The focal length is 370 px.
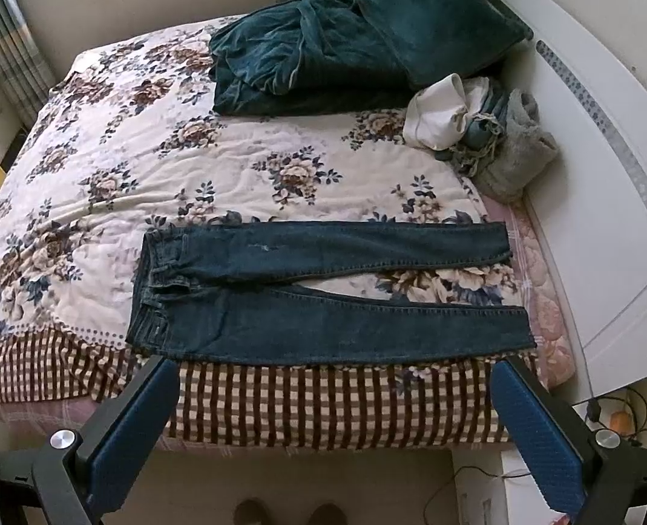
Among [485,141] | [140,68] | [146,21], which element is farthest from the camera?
[146,21]

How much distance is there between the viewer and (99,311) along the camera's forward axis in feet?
2.728

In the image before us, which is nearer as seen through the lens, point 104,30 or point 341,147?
point 341,147

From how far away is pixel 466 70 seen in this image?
3.230 ft

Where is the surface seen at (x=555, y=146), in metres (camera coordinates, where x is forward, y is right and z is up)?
(0.811, 0.609, 0.303)

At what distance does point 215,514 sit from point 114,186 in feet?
3.650

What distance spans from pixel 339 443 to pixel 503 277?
553 mm

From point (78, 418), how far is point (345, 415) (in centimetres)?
63.9

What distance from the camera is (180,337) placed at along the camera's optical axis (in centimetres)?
78.7

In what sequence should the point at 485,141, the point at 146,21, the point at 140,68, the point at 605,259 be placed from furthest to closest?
the point at 146,21, the point at 140,68, the point at 485,141, the point at 605,259

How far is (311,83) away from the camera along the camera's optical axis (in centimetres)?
106.4

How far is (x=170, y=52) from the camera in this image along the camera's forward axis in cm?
141.8

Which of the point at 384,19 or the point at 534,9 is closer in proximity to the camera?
the point at 534,9

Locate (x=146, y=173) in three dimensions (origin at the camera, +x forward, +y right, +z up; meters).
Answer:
(1.053, -0.556, 0.274)

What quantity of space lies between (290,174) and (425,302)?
510 millimetres

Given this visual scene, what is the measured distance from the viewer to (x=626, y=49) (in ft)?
1.807

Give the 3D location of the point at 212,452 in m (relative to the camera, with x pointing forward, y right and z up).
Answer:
(0.735, -0.251, -0.424)

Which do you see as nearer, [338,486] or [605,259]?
[605,259]

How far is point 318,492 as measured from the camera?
1.038 m

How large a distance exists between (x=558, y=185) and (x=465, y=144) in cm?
29.3

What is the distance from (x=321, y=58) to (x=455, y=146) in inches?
19.10

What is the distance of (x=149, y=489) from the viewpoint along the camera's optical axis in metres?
1.028

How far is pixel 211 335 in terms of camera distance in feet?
2.594
